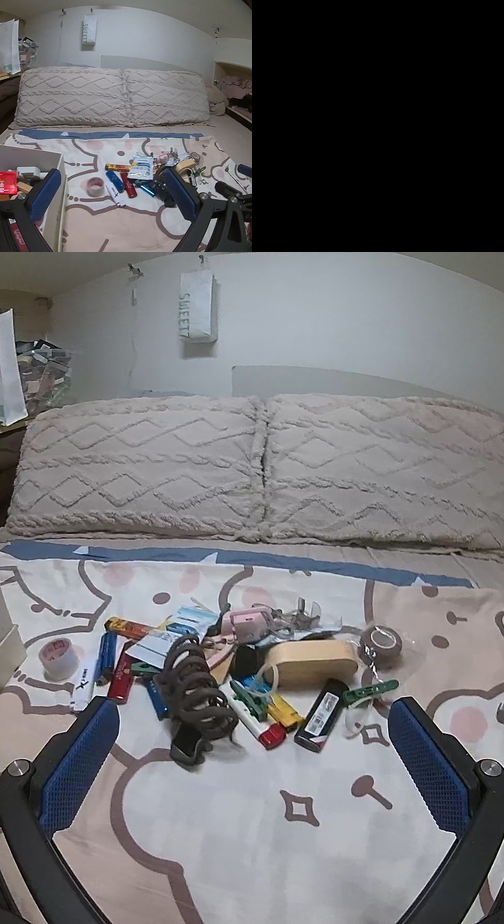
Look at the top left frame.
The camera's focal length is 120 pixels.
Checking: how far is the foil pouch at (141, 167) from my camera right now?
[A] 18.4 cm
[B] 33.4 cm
B
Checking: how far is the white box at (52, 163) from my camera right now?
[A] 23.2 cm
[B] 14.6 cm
A
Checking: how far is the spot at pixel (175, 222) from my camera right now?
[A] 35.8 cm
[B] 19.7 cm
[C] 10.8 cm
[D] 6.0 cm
B
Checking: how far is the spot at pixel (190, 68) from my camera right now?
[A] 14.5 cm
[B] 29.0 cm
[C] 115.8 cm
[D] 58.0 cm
C
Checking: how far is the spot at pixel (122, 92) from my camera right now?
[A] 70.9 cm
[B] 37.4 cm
A
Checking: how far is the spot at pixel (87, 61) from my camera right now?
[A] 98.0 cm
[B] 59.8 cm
A
